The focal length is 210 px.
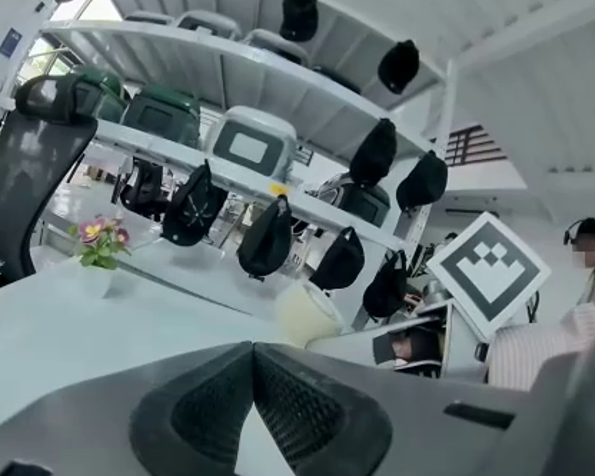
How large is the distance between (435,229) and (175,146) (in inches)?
203.72

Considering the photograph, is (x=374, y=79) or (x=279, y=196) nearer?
(x=279, y=196)

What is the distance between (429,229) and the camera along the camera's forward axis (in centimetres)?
463.6

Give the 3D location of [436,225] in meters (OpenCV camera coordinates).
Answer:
(3.042, -0.278, 4.500)

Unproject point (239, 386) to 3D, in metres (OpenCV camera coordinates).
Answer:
(-0.025, 0.072, 0.089)

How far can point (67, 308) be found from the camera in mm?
215

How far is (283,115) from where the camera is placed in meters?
1.02

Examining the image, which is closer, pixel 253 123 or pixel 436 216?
pixel 253 123

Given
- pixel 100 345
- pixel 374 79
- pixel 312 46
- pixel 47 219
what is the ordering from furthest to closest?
pixel 374 79
pixel 312 46
pixel 47 219
pixel 100 345

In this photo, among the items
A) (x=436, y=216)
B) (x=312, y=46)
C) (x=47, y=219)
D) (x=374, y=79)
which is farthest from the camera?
(x=436, y=216)

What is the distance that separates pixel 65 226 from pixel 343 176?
1.18m

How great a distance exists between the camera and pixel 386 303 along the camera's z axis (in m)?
0.80

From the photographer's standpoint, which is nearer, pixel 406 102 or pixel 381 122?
pixel 381 122

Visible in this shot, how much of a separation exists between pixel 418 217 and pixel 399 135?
0.33 meters

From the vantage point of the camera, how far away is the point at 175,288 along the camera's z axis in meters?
0.62

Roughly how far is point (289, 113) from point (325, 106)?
23.7 centimetres

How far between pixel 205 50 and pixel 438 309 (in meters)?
0.96

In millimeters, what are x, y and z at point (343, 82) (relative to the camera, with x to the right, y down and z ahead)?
(239, -702, 878)

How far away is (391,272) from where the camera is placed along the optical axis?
81.8cm

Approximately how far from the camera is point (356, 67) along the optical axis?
1032 mm

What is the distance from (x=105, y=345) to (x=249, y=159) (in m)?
0.67

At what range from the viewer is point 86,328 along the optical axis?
212mm

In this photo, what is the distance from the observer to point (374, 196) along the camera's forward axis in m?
1.00
